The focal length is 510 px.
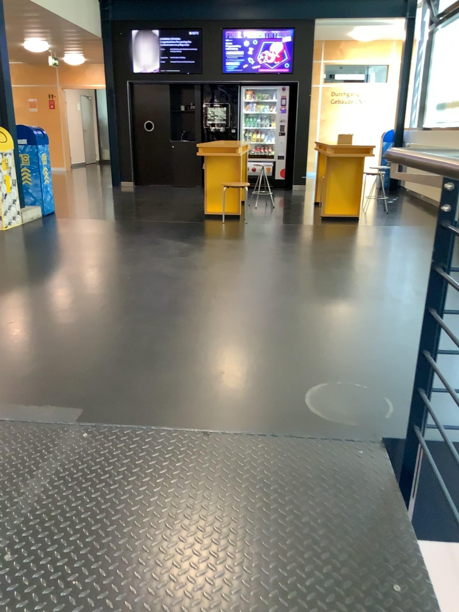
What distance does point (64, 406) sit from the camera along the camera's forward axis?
202cm

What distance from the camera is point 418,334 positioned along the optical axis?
1621mm

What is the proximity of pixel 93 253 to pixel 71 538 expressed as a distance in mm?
3359

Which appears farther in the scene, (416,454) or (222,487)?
(416,454)

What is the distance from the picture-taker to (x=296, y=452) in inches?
69.1

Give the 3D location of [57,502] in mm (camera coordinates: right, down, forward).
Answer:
(-503, 596, 1496)

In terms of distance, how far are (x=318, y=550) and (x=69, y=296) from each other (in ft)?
8.15

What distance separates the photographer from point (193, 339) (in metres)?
2.68

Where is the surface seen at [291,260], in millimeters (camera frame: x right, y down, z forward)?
(531, -326, 4281)

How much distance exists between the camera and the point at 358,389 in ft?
7.15

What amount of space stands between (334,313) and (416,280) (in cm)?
97

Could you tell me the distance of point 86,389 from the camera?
215 centimetres

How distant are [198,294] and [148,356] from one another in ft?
3.31

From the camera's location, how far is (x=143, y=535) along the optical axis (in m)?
1.38

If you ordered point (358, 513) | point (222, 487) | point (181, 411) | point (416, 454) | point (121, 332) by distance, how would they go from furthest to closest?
point (121, 332)
point (181, 411)
point (416, 454)
point (222, 487)
point (358, 513)

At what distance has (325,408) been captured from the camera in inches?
80.0

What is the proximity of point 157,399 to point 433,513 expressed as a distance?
114 cm

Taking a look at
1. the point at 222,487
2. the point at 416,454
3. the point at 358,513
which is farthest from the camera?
the point at 416,454

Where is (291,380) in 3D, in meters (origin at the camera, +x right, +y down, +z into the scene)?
(0.28, 0.36, 2.26)

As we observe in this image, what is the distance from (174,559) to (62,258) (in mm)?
3437

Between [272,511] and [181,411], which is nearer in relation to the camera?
[272,511]

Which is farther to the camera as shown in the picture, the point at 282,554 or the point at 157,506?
the point at 157,506

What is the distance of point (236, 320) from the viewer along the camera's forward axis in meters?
2.96
